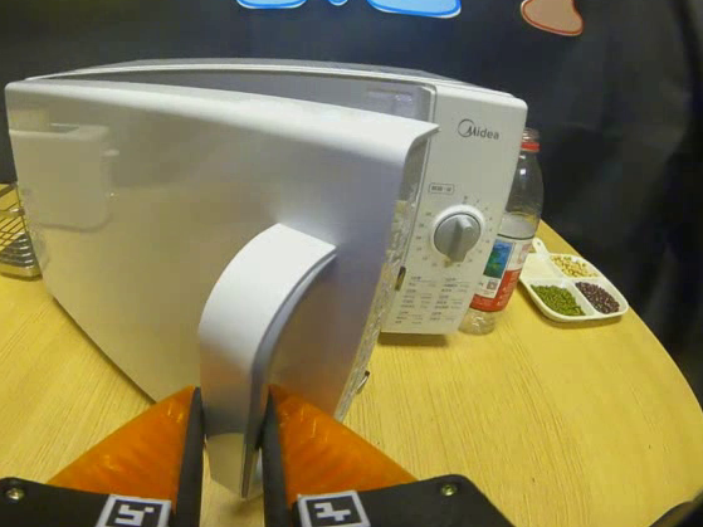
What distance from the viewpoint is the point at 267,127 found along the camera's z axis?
0.106 m

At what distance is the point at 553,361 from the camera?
0.359 metres

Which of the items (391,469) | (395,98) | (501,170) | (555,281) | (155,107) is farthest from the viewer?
(555,281)

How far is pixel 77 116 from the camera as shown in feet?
0.506

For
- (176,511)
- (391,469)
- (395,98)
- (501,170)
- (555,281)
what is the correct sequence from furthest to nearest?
(555,281) → (501,170) → (395,98) → (391,469) → (176,511)

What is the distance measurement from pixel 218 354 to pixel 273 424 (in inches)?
1.28

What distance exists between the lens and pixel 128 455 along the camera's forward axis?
0.285 ft

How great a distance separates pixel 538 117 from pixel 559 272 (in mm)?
317

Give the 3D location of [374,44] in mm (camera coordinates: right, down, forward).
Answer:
(57, -374, 549)

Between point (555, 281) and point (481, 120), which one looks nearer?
point (481, 120)

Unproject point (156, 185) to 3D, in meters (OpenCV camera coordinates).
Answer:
(-0.073, -0.034, 0.140)

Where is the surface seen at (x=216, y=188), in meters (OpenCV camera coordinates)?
(-0.042, -0.028, 0.124)

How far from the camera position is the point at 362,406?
0.302 metres

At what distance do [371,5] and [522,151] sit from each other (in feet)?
1.311

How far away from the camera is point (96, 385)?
0.257m

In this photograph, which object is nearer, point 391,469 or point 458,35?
point 391,469

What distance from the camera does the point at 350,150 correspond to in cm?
9.8

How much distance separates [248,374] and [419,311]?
0.845ft

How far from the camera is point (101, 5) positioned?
17.77 inches

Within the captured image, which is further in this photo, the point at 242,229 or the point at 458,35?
the point at 458,35

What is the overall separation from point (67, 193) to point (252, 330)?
0.578 feet

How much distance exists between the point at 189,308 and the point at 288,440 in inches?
3.27

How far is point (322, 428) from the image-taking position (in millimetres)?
115
